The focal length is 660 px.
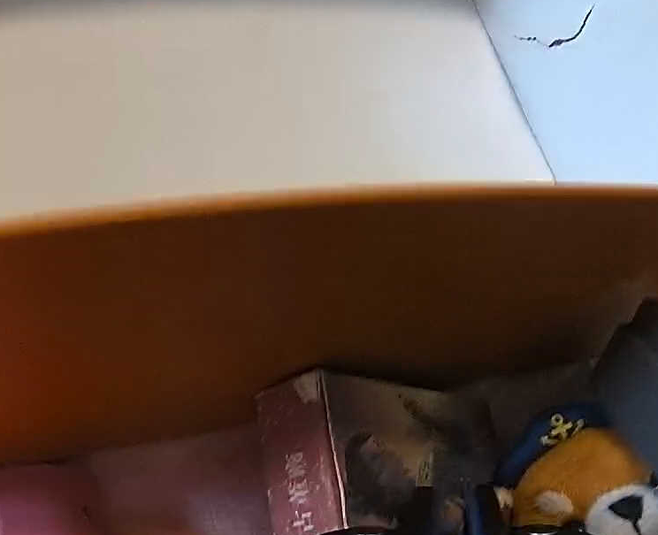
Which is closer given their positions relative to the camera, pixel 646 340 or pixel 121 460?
pixel 646 340

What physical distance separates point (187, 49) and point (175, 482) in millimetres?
171

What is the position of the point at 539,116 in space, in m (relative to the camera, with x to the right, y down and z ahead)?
(0.092, -0.069, 0.279)

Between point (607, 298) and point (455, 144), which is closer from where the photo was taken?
point (607, 298)

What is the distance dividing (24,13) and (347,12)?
14.7 cm

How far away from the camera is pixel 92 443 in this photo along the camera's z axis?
171 mm

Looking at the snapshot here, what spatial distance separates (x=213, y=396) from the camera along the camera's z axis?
0.16 metres

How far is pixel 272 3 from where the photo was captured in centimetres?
28.4

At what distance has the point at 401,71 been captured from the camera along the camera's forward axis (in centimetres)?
28.4

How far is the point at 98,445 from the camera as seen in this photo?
17.4 cm

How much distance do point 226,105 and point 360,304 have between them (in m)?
0.14

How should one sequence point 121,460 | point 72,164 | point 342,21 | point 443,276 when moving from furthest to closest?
point 342,21 > point 72,164 > point 121,460 > point 443,276

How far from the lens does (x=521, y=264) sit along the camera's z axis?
0.14m

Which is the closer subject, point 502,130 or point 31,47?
point 31,47

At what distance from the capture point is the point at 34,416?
144 millimetres

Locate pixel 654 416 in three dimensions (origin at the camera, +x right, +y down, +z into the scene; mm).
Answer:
(77, 35, 141)

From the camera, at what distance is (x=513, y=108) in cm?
29.0

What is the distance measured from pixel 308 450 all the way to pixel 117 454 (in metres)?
0.06

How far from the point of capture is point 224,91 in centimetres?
25.4

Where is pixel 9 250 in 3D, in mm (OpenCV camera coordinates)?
(-49, -4, 91)

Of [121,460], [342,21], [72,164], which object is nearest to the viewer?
[121,460]

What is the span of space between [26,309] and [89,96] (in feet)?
0.51

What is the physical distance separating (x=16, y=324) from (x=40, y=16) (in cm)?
19.8
